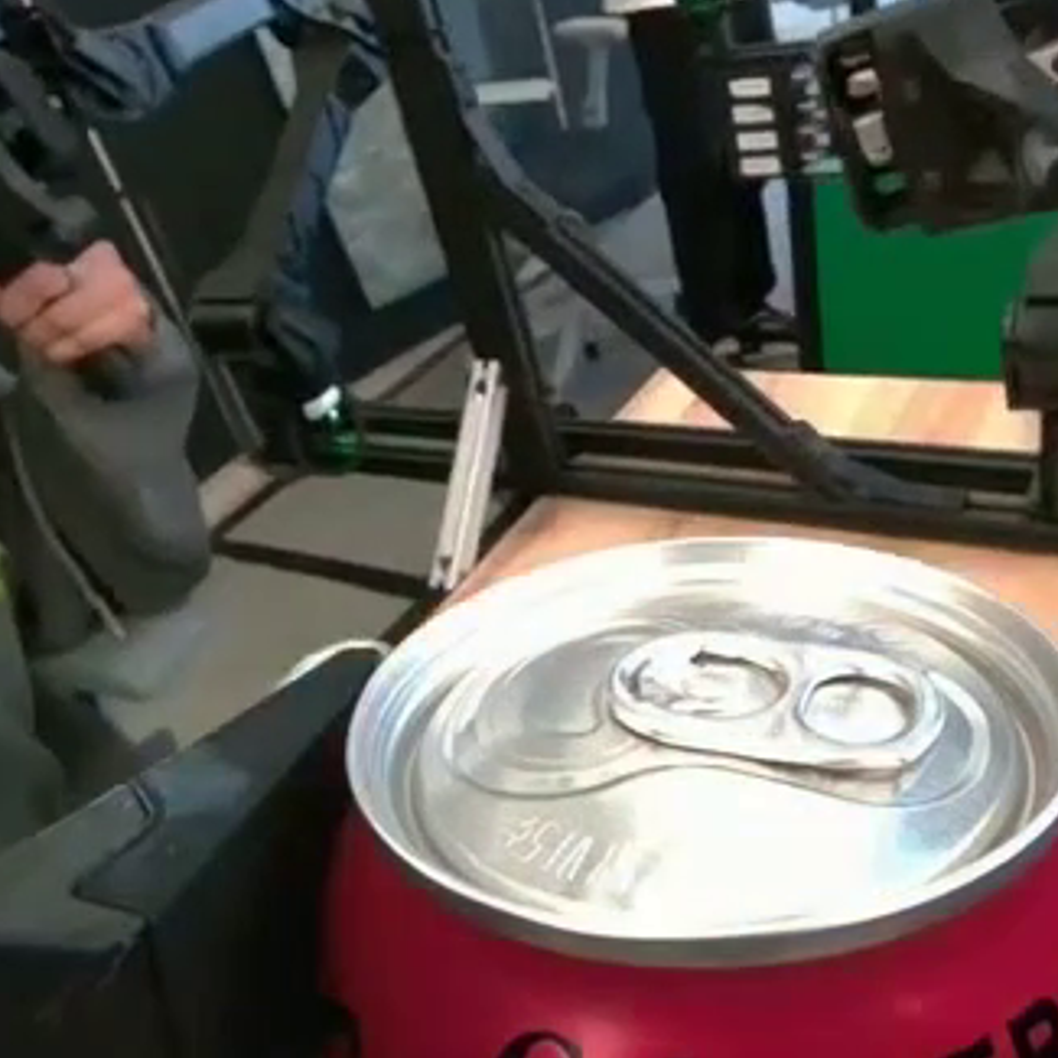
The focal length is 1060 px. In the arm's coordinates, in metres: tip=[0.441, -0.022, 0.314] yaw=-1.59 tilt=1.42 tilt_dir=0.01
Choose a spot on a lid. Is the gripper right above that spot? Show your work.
Lid: pixel (717, 750)
Where the gripper would land: (730, 707)
Error right in the image ≈ -0.001 m
Error up in the image ≈ -0.027 m
Image right, in the arm's axes = (cos(yaw), sin(yaw)) = (cos(-1.59), sin(-1.59)) = (-0.019, -1.000)
Image up, in the arm's axes = (-sin(yaw), cos(yaw)) = (1.000, -0.019)
Move = error right * image right + error up * image up = -0.001 * (-0.019, -1.000) + (-0.027) * (1.000, -0.019) = (-0.027, 0.002) m
Goal = tip + move = (0.441, -0.022) + (-0.027, 0.002) = (0.414, -0.020) m
Distance to move = sqrt((-0.027)^2 + 0.002^2) = 0.027 m
Lined up (within 0.02 m)? 0.027 >= 0.02, so no
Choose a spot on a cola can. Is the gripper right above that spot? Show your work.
Cola can: pixel (740, 890)
Where the gripper would land: (730, 707)
Error right in the image ≈ 0.000 m
Error up in the image ≈ -0.039 m
Image right, in the arm's axes = (cos(yaw), sin(yaw)) = (cos(-1.59), sin(-1.59)) = (-0.019, -1.000)
Image up, in the arm's axes = (-sin(yaw), cos(yaw)) = (1.000, -0.019)
Move = error right * image right + error up * image up = 0.000 * (-0.019, -1.000) + (-0.039) * (1.000, -0.019) = (-0.039, 0.001) m
Goal = tip + move = (0.441, -0.022) + (-0.039, 0.001) = (0.402, -0.021) m
Distance to move = sqrt((-0.039)^2 + 0.001^2) = 0.039 m
Lined up (within 0.02 m)? 0.039 >= 0.02, so no
